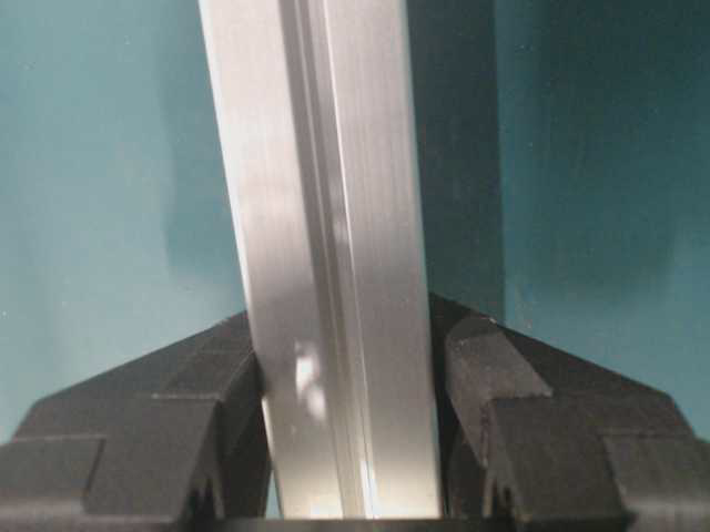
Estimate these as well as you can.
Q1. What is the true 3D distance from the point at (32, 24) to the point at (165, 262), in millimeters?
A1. 59 millimeters

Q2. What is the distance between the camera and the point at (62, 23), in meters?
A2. 0.154 meters

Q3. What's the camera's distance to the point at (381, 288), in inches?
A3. 4.4 inches

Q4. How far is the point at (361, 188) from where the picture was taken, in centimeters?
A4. 10.9 centimeters

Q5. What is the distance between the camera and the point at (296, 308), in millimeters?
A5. 112 millimeters

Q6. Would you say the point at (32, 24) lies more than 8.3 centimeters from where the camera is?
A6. Yes

